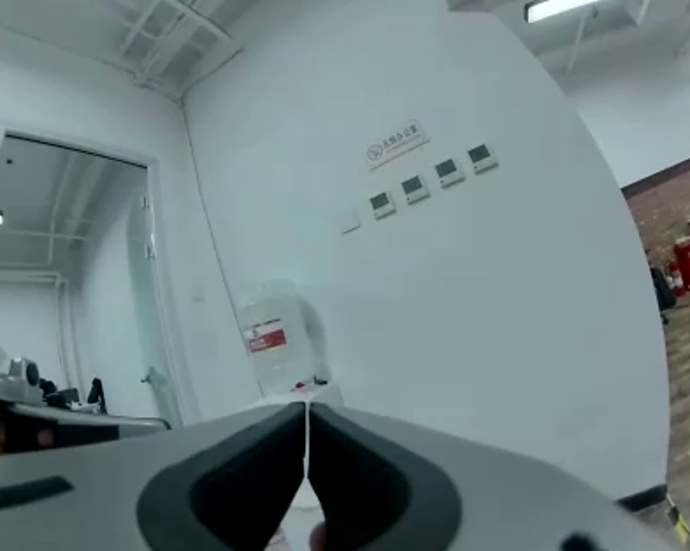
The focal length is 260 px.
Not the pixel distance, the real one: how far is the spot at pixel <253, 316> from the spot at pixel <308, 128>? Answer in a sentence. I'd say 0.936 meters.
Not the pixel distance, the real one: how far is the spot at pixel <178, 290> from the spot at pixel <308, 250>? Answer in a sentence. I'd say 0.826 meters.
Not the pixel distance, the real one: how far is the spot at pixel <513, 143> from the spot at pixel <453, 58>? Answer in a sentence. I'd say 0.456 meters.
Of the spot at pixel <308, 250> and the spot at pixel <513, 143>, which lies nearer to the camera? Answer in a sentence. The closer one is the spot at pixel <513, 143>.
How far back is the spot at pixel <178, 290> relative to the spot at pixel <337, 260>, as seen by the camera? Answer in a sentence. I'd say 0.211 meters.
